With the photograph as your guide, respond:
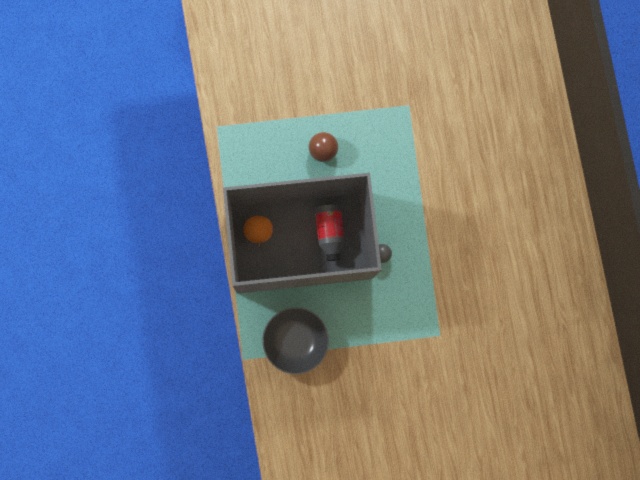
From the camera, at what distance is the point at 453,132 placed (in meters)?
2.376

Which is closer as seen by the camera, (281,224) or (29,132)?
(281,224)

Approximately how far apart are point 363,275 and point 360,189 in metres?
0.208

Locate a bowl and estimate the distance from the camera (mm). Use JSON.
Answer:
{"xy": [295, 340], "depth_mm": 2301}

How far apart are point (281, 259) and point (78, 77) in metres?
1.040

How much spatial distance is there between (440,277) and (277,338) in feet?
1.265

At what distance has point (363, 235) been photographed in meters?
2.336

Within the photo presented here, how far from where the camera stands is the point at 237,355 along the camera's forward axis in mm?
2922

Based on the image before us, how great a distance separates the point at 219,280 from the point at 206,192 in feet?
0.829

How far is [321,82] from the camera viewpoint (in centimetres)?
237.9

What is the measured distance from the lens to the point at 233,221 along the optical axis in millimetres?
2329

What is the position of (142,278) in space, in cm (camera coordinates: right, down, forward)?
(-49.6, 10.8, 293.8)

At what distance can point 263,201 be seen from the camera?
2.309 m

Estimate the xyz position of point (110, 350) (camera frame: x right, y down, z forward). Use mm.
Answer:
(-580, 306, 2911)

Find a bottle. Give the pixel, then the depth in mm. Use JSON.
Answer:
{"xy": [330, 230], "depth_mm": 2278}

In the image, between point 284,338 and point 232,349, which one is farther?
point 232,349

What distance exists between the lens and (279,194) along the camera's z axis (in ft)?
7.349

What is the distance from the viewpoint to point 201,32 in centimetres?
238.3
